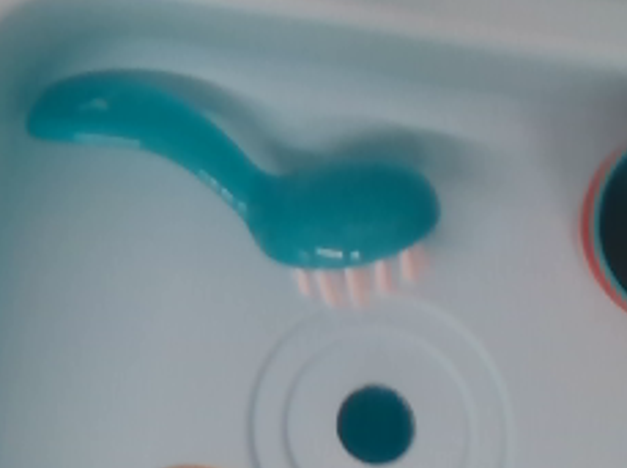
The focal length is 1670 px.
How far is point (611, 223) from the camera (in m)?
0.377
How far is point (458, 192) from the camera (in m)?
0.390
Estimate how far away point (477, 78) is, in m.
0.367
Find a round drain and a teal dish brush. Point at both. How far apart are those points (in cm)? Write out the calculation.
Round drain: at (376, 406), depth ~ 38.8 cm
Teal dish brush: at (346, 223), depth ~ 36.2 cm
Gap across the image ~ 4.6 cm
Depth gap = 38.8 - 36.2 = 2.6 cm
Total distance = sqrt(gap across the image**2 + depth gap**2) = sqrt(4.6**2 + 2.6**2) = 5.3 cm
